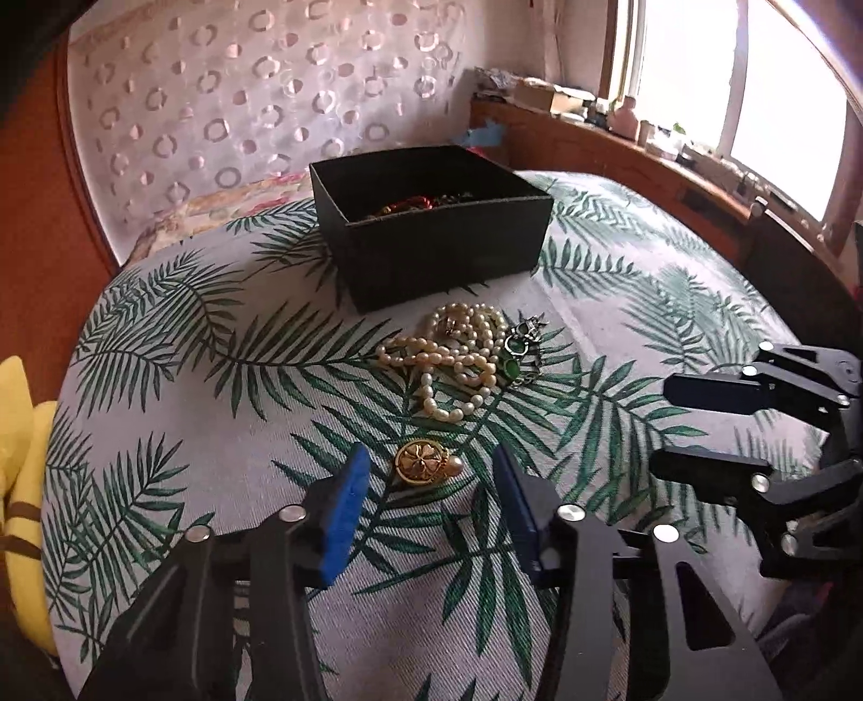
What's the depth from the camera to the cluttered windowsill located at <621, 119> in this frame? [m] Around 1.068 metres.
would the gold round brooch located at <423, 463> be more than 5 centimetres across No.
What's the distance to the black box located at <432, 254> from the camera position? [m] Around 0.170 metres.
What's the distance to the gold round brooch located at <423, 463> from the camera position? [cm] Around 12.4 centimetres.
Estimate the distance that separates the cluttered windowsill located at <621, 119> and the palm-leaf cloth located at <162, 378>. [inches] Around 73.4 inches.
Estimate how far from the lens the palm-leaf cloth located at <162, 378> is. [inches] Around 5.8 inches.
